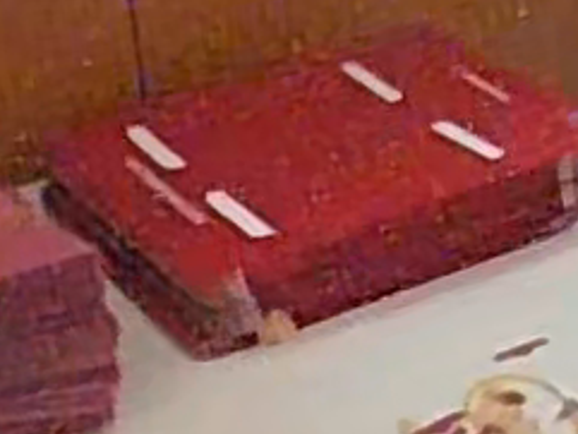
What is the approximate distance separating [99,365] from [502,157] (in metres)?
0.242

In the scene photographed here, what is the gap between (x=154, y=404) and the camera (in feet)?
2.073

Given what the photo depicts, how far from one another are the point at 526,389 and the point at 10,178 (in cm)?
30.1

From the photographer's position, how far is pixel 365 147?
0.758 metres

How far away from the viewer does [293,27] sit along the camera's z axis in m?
0.875

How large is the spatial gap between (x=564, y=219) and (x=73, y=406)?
0.918ft

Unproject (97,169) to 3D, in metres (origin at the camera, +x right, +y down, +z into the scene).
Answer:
(-0.098, -0.025, 0.761)

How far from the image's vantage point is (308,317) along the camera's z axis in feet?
2.207

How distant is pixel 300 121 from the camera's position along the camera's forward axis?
2.606ft

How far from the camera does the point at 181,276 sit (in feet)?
2.225

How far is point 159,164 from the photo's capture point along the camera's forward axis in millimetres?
762

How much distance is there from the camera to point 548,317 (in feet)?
2.201

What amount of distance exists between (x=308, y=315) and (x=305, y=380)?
45 mm

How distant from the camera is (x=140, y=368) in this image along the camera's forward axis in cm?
65.6

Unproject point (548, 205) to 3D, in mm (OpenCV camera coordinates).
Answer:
(135, -6, 739)

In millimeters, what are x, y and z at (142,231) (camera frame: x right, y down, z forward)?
(-70, 7, 712)
